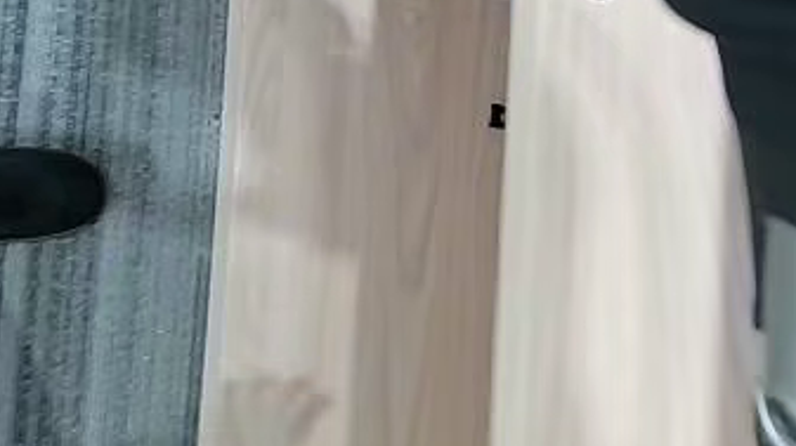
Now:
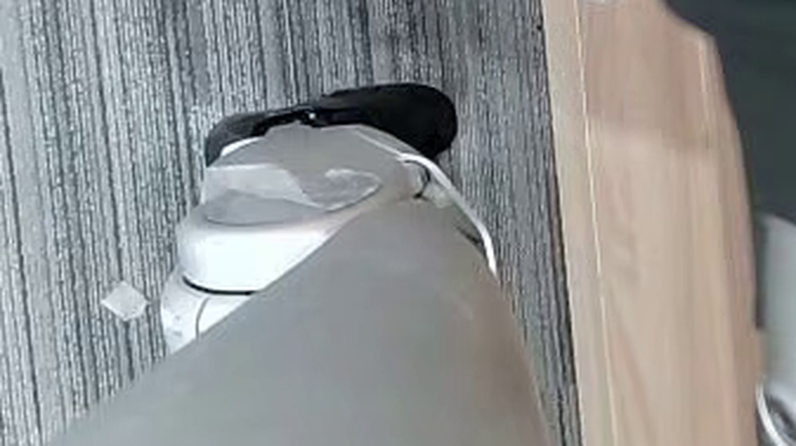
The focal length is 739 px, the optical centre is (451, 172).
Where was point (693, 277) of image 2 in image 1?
[319, 378]
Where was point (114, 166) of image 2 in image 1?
out of view
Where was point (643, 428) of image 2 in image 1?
out of view
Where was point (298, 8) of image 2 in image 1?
out of view
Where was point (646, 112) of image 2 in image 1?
[295, 214]
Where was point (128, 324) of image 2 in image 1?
out of view
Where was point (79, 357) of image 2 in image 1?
out of view
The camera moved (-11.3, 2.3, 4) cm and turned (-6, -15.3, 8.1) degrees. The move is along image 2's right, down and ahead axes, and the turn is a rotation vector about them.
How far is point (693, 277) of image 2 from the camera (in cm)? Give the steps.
Same point in image 1: (319, 378)
Lens distortion: small
Corrected for the turn = (319, 378) rotated by (6, 15.3, -8.1) degrees = (542, 298)
Shift in x = 542 - 693 = -151 px
Pixels from centre = 542 - 451 = 91 px
Depth = (focal length * move right - pixels from centre * move ahead) / shift = (739 * (-11.3) - 91 * 4) / (-151) = (-8350.7 - 364) / (-151) = -8714.7 / (-151) = 57.7 cm
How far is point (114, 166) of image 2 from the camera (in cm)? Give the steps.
Same point in image 1: out of view, so can't triangulate
Estimated depth: about 54.3 cm
